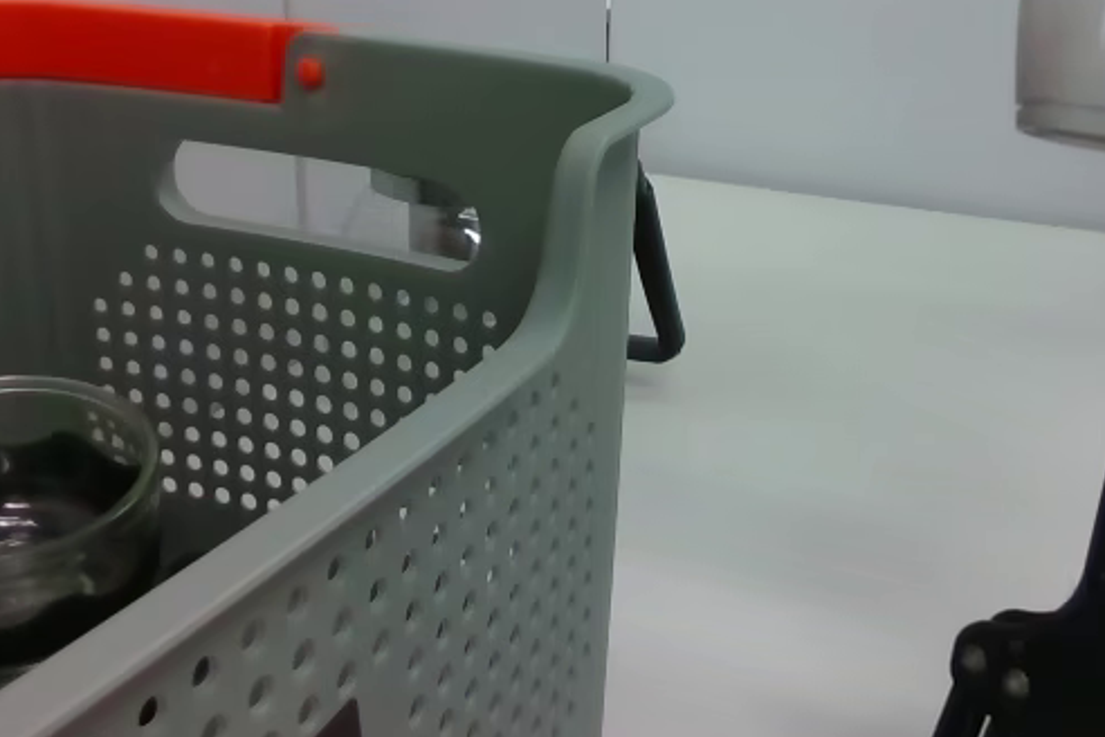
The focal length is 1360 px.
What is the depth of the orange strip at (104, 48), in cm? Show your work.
True span ~ 2.3 cm
Endpoints: (103, 84), (107, 5)
Span in pixels = sqrt((107 - 103)**2 + (84 - 5)**2) = 79 px
Distance = focal length * true span / span in pixels = 1360 * 2.3 / 79 = 39.6 cm
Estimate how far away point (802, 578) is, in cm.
47.8
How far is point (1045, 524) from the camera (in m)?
0.52
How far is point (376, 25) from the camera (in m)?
0.67
